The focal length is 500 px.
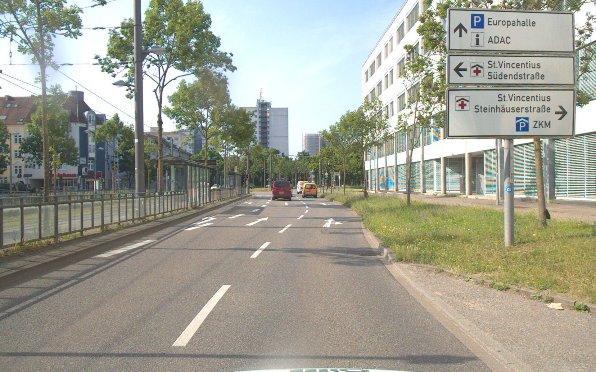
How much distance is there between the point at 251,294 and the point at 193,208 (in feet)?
67.5

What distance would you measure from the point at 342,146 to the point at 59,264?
43371mm

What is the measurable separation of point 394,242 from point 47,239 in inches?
298

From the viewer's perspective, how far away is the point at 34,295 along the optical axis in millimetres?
6881

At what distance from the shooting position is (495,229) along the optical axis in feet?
40.5

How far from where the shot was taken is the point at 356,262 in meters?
10.4

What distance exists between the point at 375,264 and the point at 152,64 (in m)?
16.1

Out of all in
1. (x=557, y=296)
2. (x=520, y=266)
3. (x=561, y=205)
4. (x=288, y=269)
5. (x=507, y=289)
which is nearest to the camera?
(x=557, y=296)

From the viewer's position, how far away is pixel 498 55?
10288mm

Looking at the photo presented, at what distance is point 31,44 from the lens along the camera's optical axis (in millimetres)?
11639

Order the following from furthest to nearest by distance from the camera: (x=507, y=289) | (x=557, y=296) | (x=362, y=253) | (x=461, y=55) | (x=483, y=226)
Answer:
(x=483, y=226)
(x=362, y=253)
(x=461, y=55)
(x=507, y=289)
(x=557, y=296)

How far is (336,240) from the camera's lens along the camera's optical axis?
1429 centimetres

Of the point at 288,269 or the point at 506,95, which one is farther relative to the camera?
the point at 506,95

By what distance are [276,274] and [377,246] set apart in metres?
5.01

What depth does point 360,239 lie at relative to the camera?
1478 centimetres

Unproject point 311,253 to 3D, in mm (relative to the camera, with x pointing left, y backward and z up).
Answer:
(-194, -11584, -1544)

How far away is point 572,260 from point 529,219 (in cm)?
623

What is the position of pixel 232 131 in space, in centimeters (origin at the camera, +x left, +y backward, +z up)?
(547, -3880, 378)

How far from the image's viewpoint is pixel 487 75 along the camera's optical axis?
1029cm

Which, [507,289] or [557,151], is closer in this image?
[507,289]

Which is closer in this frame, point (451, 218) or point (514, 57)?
point (514, 57)

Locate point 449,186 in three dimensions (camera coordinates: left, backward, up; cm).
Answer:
(-1233, -4214, -29)

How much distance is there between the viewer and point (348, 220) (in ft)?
70.4
